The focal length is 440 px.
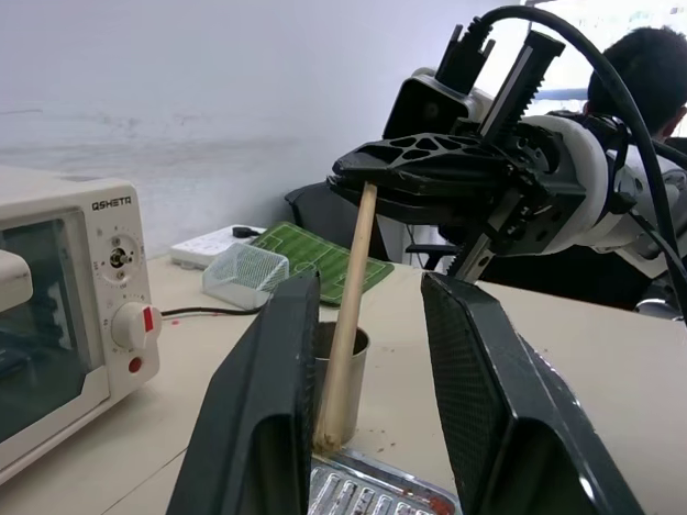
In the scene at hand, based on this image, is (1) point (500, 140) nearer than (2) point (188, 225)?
Yes

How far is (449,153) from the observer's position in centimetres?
15.8

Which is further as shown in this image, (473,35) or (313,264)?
(313,264)

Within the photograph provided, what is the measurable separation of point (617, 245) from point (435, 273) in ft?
0.626

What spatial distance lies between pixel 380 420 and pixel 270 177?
0.654 metres

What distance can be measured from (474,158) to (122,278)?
272 mm

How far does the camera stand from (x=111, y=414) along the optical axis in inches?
14.26

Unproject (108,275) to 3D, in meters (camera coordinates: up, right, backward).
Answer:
(-0.013, -0.169, -0.309)

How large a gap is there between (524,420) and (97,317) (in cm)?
32.5

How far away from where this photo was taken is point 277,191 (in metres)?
0.939

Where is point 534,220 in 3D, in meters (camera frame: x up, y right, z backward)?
(0.015, 0.074, -0.169)

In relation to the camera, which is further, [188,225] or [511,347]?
[188,225]

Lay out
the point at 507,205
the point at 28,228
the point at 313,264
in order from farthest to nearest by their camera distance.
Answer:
1. the point at 313,264
2. the point at 28,228
3. the point at 507,205

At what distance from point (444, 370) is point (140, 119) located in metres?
0.726

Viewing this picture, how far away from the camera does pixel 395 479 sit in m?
0.301

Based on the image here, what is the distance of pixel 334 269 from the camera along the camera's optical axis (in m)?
0.703

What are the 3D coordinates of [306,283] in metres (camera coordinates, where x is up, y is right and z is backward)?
(-0.005, -0.007, -0.082)

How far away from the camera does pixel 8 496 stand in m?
0.281

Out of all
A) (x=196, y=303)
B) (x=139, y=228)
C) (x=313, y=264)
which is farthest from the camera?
(x=313, y=264)

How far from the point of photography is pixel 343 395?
84mm

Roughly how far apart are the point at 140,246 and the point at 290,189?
0.661 meters

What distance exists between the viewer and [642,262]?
243 millimetres

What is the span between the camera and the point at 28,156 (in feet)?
1.804
